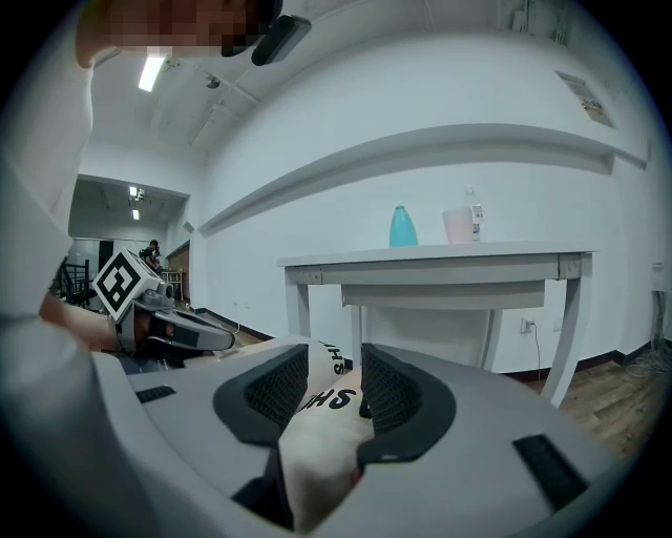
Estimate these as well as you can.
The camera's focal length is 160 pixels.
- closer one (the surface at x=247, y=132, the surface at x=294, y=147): surface at x=294, y=147
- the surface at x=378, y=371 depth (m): 0.08
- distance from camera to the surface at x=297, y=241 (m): 1.27
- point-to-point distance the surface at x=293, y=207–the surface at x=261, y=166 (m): 0.59
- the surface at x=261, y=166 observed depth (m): 1.33
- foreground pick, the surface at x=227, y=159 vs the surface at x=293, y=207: surface at x=293, y=207
